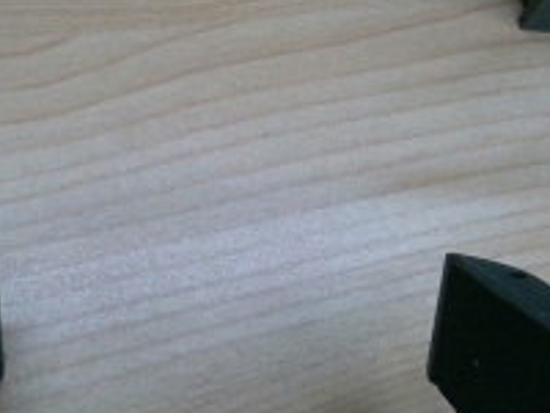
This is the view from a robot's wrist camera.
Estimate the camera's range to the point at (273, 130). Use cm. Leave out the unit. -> 14.1
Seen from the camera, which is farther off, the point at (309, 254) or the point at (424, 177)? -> point at (424, 177)
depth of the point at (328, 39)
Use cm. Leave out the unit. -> 16.2
